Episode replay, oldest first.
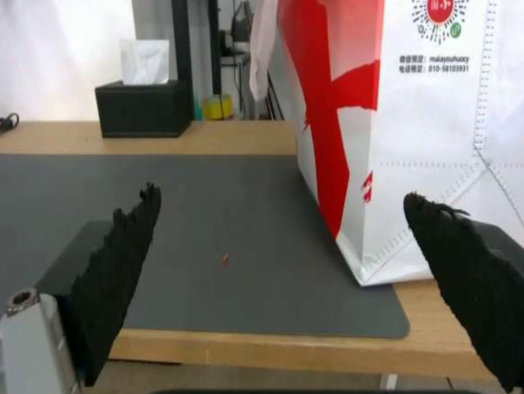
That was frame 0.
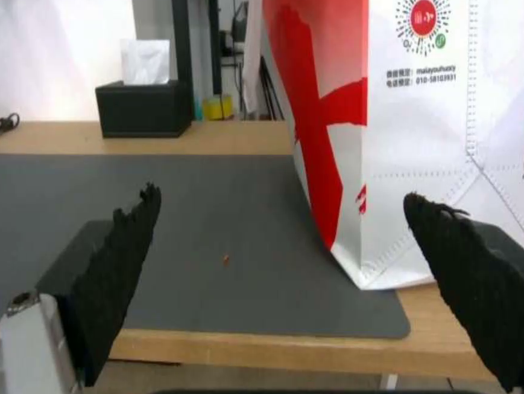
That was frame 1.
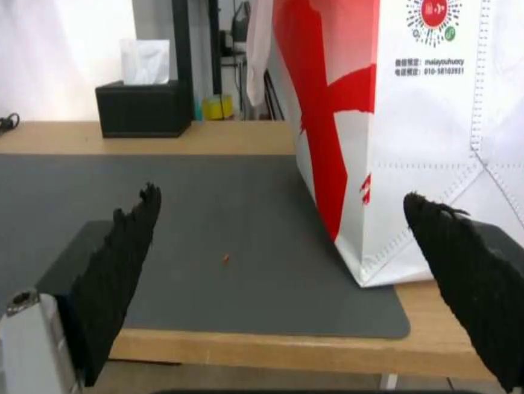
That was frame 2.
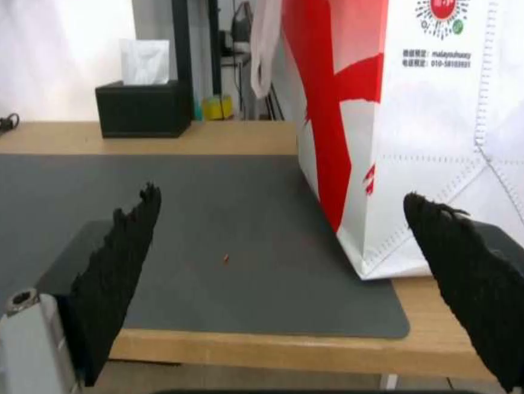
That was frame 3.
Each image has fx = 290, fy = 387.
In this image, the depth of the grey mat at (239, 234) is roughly 39 cm.
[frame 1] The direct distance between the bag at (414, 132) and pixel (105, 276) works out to 26 cm.
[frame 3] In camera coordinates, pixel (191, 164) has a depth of 58 cm.
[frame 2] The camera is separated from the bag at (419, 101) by 26 cm.
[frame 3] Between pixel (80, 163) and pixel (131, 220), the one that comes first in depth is pixel (131, 220).
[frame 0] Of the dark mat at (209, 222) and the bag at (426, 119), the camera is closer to the bag.
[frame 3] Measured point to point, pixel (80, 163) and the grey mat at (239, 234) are 41 cm apart.
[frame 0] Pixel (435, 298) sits 30 cm from the camera.
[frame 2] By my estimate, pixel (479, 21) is 24 cm from the camera.
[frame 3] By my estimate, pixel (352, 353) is 26 cm from the camera.
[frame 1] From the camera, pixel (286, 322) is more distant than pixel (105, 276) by 20 cm.
